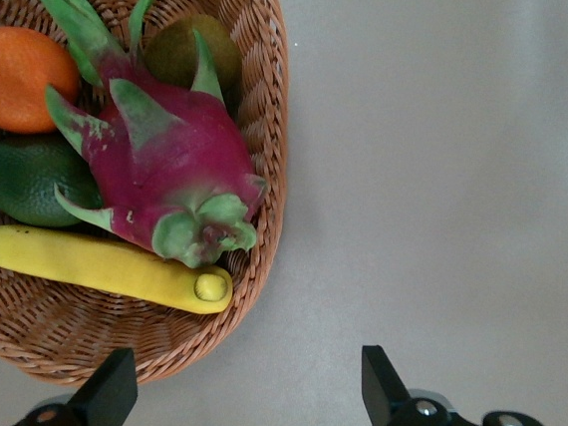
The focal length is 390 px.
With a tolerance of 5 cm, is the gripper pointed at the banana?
no
